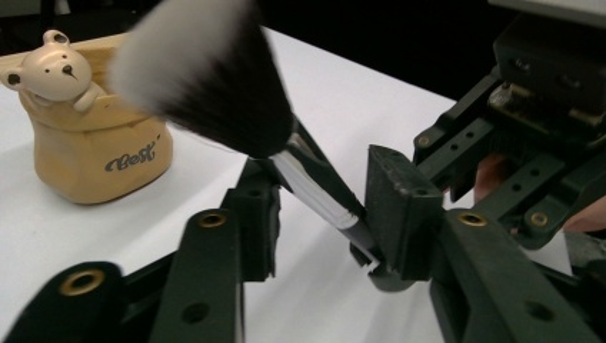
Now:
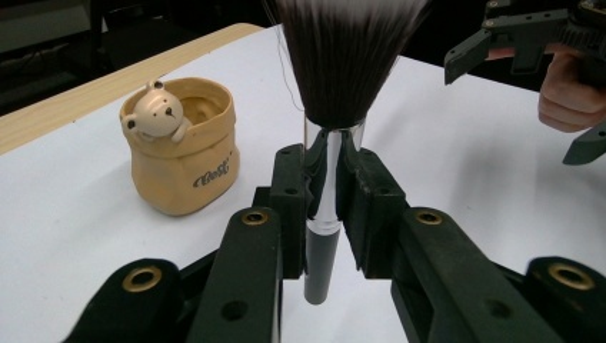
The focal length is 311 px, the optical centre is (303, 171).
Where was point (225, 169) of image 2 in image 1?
[149, 154]
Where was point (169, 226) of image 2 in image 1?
[73, 216]
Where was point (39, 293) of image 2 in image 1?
out of view
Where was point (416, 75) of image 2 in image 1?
[379, 85]
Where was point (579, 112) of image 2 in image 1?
hidden
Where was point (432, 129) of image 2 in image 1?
[389, 137]
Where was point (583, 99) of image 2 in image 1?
hidden
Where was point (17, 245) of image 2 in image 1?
out of view
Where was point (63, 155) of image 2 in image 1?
out of view
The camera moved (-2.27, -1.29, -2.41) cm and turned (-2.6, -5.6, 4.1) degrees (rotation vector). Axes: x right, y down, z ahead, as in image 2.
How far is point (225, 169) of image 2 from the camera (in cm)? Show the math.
In image 1: (149, 154)
Lens distortion: small
Corrected for the turn = (149, 154) rotated by (2.6, 5.6, -4.1) degrees = (184, 150)
Parallax in x = 184 - 225 = -41 px
Pixels from centre = 184 - 303 = -119 px
Depth = (focal length * move right - pixels from centre * move ahead) / parallax = (311 * (-2.27) - (-119) * (-2.41)) / (-41) = (-705.97 - 286.79) / (-41) = -992.76 / (-41) = 24.2 cm
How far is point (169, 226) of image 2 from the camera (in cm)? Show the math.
In image 1: (73, 216)
Lens distortion: small
Corrected for the turn = (73, 216) rotated by (2.6, 5.6, -4.1) degrees = (121, 213)
Parallax in x = 121 - 169 = -48 px
Pixels from centre = 121 - 303 = -182 px
Depth = (focal length * move right - pixels from centre * move ahead) / parallax = (311 * (-2.27) - (-182) * (-2.41)) / (-48) = (-705.97 - 438.62) / (-48) = -1144.59 / (-48) = 23.8 cm
